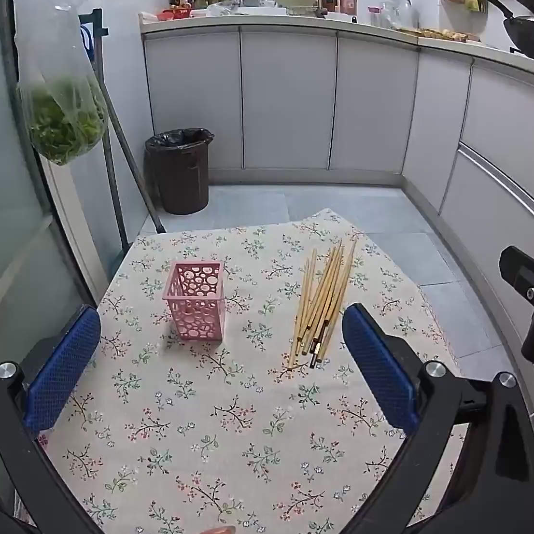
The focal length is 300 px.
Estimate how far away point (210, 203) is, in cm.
128.5
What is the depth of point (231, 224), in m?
1.149
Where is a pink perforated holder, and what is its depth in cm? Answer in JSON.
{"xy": [195, 301], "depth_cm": 38.5}
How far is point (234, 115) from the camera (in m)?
1.219
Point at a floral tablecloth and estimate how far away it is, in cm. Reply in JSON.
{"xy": [223, 417], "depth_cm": 32.8}
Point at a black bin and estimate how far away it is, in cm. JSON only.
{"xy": [180, 171], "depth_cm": 110.9}
